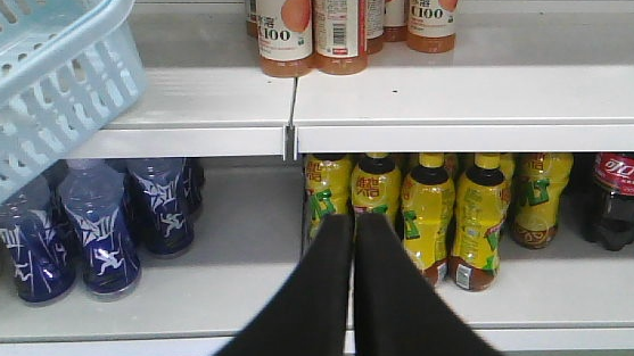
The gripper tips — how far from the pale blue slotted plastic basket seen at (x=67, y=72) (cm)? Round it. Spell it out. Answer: Forty-three centimetres
